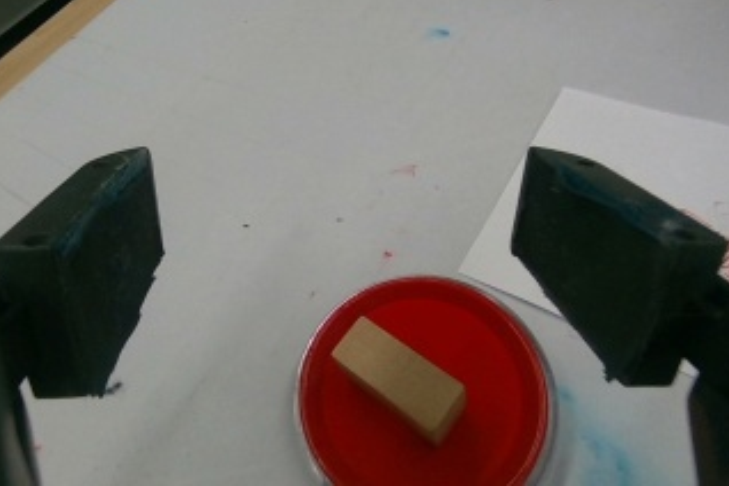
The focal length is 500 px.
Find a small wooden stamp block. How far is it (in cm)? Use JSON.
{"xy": [400, 379], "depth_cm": 13.4}
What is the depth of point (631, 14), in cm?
23.9
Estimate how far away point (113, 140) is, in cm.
28.9
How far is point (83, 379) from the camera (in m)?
0.075
